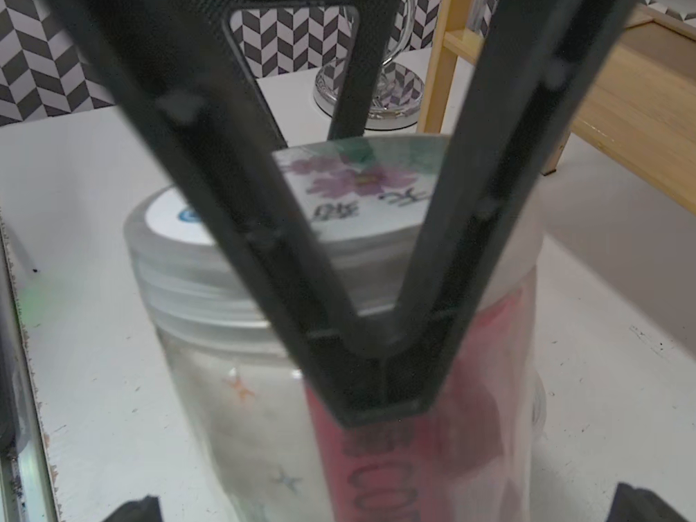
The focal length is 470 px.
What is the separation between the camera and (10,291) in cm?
34.0

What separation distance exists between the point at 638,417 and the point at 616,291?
11.8cm

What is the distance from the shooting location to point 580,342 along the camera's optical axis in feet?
1.220

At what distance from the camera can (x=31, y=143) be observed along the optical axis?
0.451 m

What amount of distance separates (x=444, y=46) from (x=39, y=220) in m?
0.345

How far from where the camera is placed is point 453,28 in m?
0.296

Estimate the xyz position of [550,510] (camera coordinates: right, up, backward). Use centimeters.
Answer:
(12.4, -14.2, -28.5)

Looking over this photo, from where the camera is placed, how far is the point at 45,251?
0.370 meters

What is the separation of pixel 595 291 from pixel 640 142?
195 millimetres

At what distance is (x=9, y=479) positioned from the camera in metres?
0.261

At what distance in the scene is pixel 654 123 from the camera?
0.877 ft

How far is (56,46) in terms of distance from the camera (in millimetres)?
482

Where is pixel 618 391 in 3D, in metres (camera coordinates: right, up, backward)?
(0.203, -0.091, -0.346)

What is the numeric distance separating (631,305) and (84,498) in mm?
430

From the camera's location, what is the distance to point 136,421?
0.959 ft

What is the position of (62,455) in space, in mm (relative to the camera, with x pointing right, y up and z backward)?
(-164, -105, -275)

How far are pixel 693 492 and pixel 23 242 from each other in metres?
0.510

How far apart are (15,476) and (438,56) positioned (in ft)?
1.122
